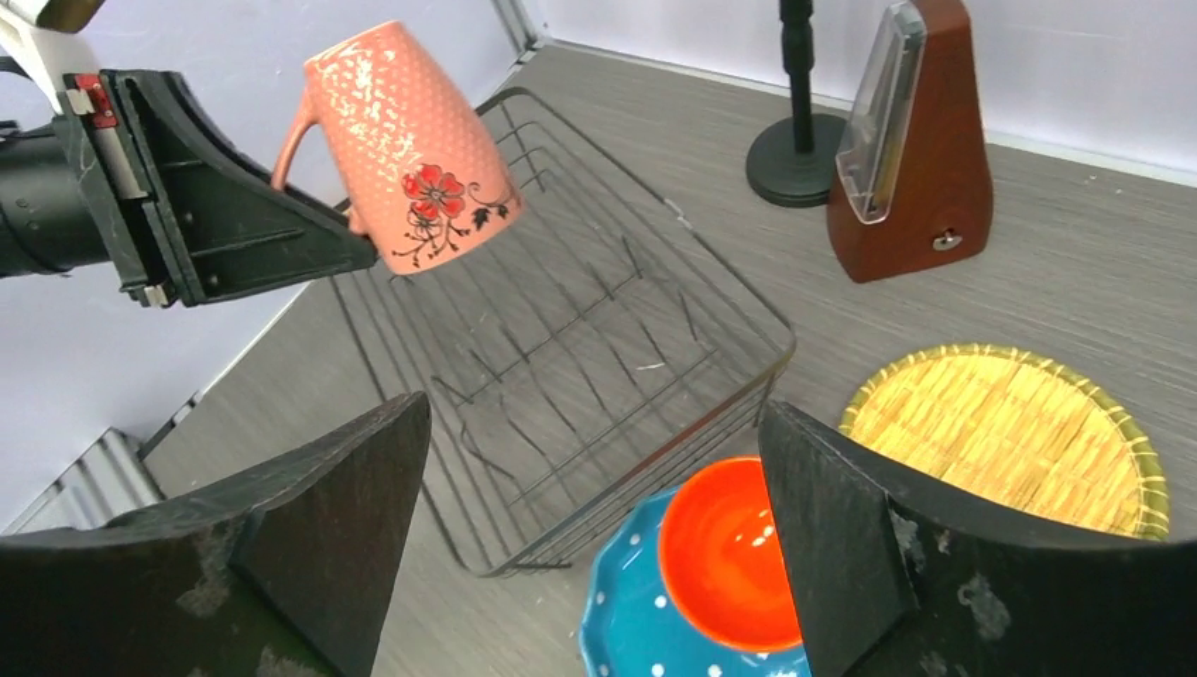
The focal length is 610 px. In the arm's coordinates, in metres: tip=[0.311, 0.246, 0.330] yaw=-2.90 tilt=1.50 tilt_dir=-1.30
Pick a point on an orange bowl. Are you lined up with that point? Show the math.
Orange bowl: pixel (720, 550)
Spot straight below the gripper: (732, 613)
Error right in the image ≈ -0.004 m
Error up in the image ≈ 0.038 m
Image right, in the arm's axes = (cos(yaw), sin(yaw)) = (cos(-2.90), sin(-2.90)) = (-0.971, -0.239)
Image up, in the arm's axes = (-sin(yaw), cos(yaw)) = (0.239, -0.971)
Move = error right * image right + error up * image up = -0.004 * (-0.971, -0.239) + 0.038 * (0.239, -0.971) = (0.013, -0.036) m
Target = tip + move = (0.311, 0.246) + (0.013, -0.036) = (0.324, 0.210) m
Distance to move = sqrt(0.013^2 + (-0.036)^2) = 0.038 m
Lined up (within 0.02 m)? 0.038 >= 0.02, so no
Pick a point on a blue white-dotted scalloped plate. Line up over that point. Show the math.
Blue white-dotted scalloped plate: pixel (637, 638)
Spot straight below the gripper: (732, 613)
Error right in the image ≈ -0.069 m
Error up in the image ≈ -0.004 m
Image right, in the arm's axes = (cos(yaw), sin(yaw)) = (cos(-2.90), sin(-2.90)) = (-0.971, -0.239)
Image up, in the arm's axes = (-sin(yaw), cos(yaw)) = (0.239, -0.971)
Move = error right * image right + error up * image up = -0.069 * (-0.971, -0.239) + (-0.004) * (0.239, -0.971) = (0.066, 0.020) m
Target = tip + move = (0.311, 0.246) + (0.066, 0.020) = (0.377, 0.266) m
Distance to move = sqrt(0.066^2 + 0.020^2) = 0.069 m
Lined up before moving (within 0.02 m)? 0.069 >= 0.02, so no
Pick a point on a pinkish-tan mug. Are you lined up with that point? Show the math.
Pinkish-tan mug: pixel (434, 196)
Spot straight below the gripper: (732, 613)
Error right in the image ≈ -0.093 m
Error up in the image ≈ 0.148 m
Image right, in the arm's axes = (cos(yaw), sin(yaw)) = (cos(-2.90), sin(-2.90)) = (-0.971, -0.239)
Image up, in the arm's axes = (-sin(yaw), cos(yaw)) = (0.239, -0.971)
Move = error right * image right + error up * image up = -0.093 * (-0.971, -0.239) + 0.148 * (0.239, -0.971) = (0.126, -0.121) m
Target = tip + move = (0.311, 0.246) + (0.126, -0.121) = (0.437, 0.125) m
Distance to move = sqrt(0.126^2 + (-0.121)^2) = 0.175 m
Lined up (within 0.02 m)? 0.175 >= 0.02, so no
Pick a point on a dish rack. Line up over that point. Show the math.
Dish rack: pixel (592, 346)
Spot straight below the gripper: (732, 613)
Error right in the image ≈ -0.104 m
Error up in the image ≈ 0.237 m
Image right, in the arm's axes = (cos(yaw), sin(yaw)) = (cos(-2.90), sin(-2.90)) = (-0.971, -0.239)
Image up, in the arm's axes = (-sin(yaw), cos(yaw)) = (0.239, -0.971)
Move = error right * image right + error up * image up = -0.104 * (-0.971, -0.239) + 0.237 * (0.239, -0.971) = (0.158, -0.205) m
Target = tip + move = (0.311, 0.246) + (0.158, -0.205) = (0.469, 0.041) m
Distance to move = sqrt(0.158^2 + (-0.205)^2) = 0.259 m
Lined up before moving (within 0.02 m)? 0.259 >= 0.02, so no
